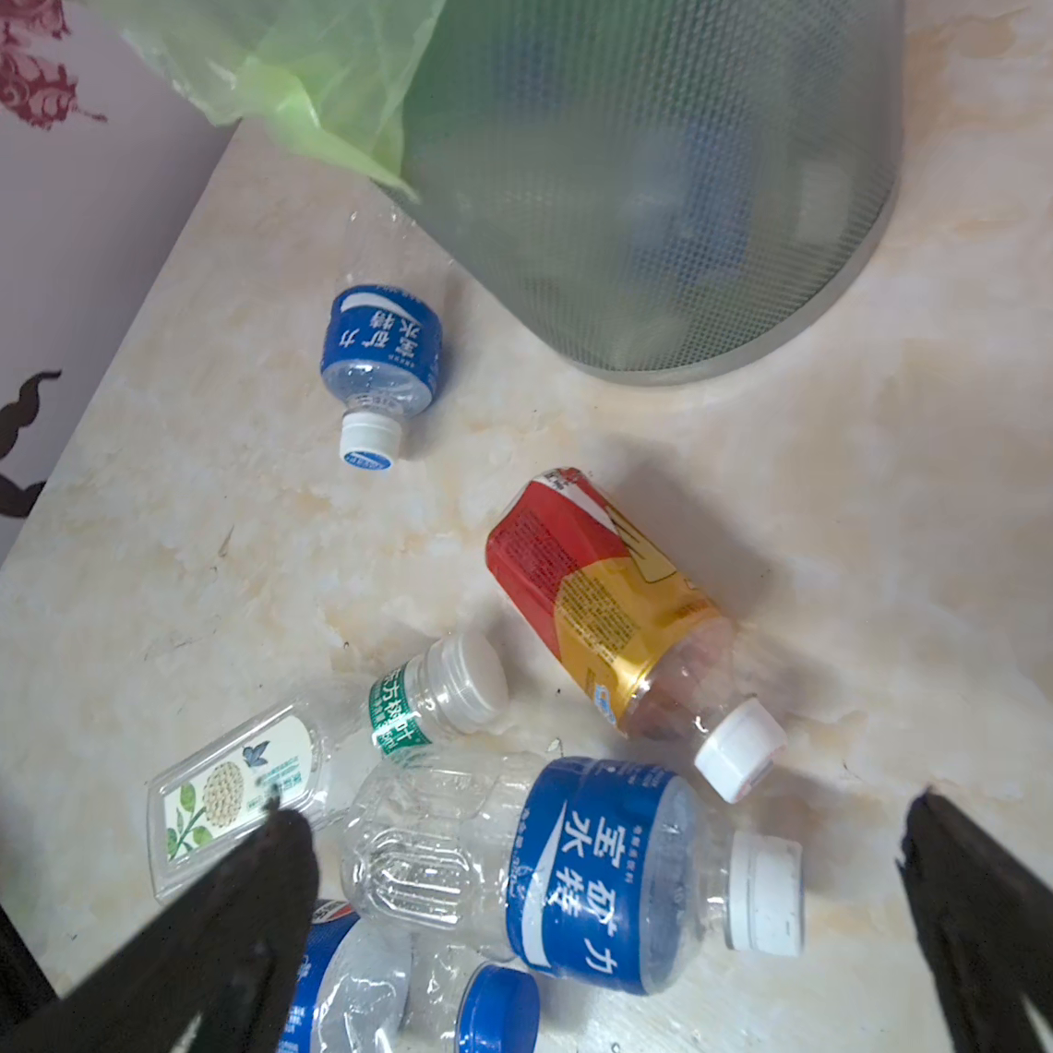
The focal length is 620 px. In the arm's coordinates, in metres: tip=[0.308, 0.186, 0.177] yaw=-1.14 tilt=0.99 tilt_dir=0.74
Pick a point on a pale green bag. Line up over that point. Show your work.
Pale green bag: pixel (292, 40)
Where the gripper would land: (788, 812)
Offset right in the picture ≈ -0.055 m
Offset up in the picture ≈ 0.152 m
Picture right, in the arm's axes = (cos(yaw), sin(yaw)) = (cos(-1.14), sin(-1.14)) = (0.418, -0.909)
Picture up, in the arm's axes = (-sin(yaw), cos(yaw)) = (0.909, 0.418)
Move = offset right * picture right + offset up * picture up = -0.055 * (0.418, -0.909) + 0.152 * (0.909, 0.418) = (0.115, 0.114) m
Target = tip + move = (0.308, 0.186) + (0.115, 0.114) = (0.423, 0.300) m
Distance to move = sqrt(0.115^2 + 0.114^2) = 0.162 m
Lined up to begin with (within 0.02 m)? 0.162 >= 0.02, so no
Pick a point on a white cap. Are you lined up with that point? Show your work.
White cap: pixel (735, 759)
Where the gripper would land: (788, 812)
Offset right in the picture ≈ -0.007 m
Offset up in the picture ≈ 0.015 m
Picture right, in the arm's axes = (cos(yaw), sin(yaw)) = (cos(-1.14), sin(-1.14)) = (0.418, -0.909)
Picture up, in the arm's axes = (-sin(yaw), cos(yaw)) = (0.909, 0.418)
Move = offset right * picture right + offset up * picture up = -0.007 * (0.418, -0.909) + 0.015 * (0.909, 0.418) = (0.011, 0.013) m
Target = tip + move = (0.308, 0.186) + (0.011, 0.013) = (0.319, 0.199) m
Distance to move = sqrt(0.011^2 + 0.013^2) = 0.017 m
Lined up (within 0.02 m)? 0.017 < 0.02, so yes
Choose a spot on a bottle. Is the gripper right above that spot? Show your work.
Bottle: pixel (642, 640)
Where the gripper would land: (788, 812)
Offset right in the picture ≈ -0.033 m
Offset up in the picture ≈ 0.051 m
Picture right, in the arm's axes = (cos(yaw), sin(yaw)) = (cos(-1.14), sin(-1.14)) = (0.418, -0.909)
Picture up, in the arm's axes = (-sin(yaw), cos(yaw)) = (0.909, 0.418)
Move = offset right * picture right + offset up * picture up = -0.033 * (0.418, -0.909) + 0.051 * (0.909, 0.418) = (0.033, 0.051) m
Target = tip + move = (0.308, 0.186) + (0.033, 0.051) = (0.341, 0.237) m
Distance to move = sqrt(0.033^2 + 0.051^2) = 0.061 m
Lined up (within 0.02 m)? 0.061 >= 0.02, so no
